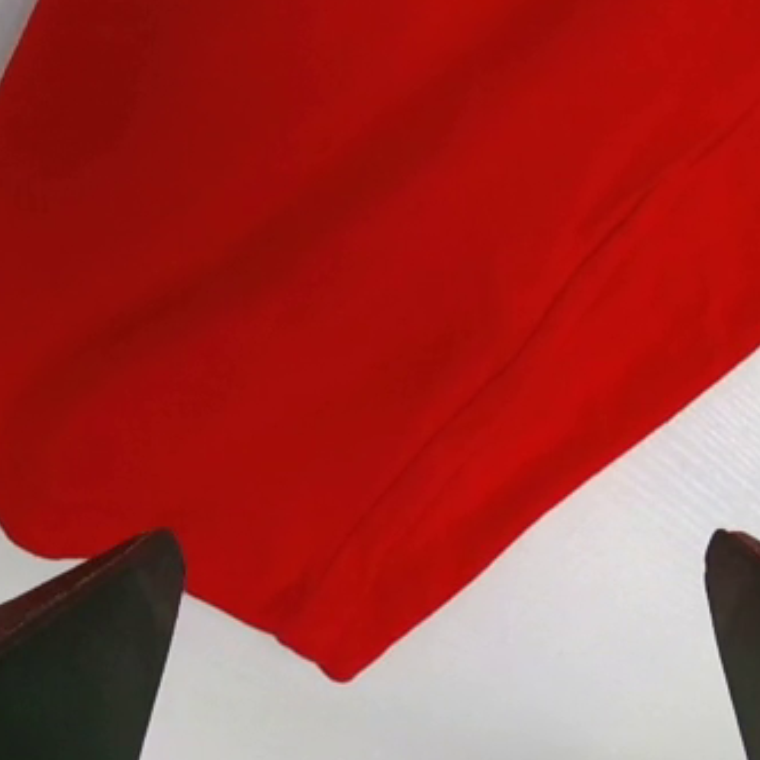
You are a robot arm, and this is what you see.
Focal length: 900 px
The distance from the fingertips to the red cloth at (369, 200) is 0.11 m.
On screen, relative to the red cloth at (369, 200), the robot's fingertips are lower.
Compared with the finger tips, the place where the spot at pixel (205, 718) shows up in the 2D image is lower.
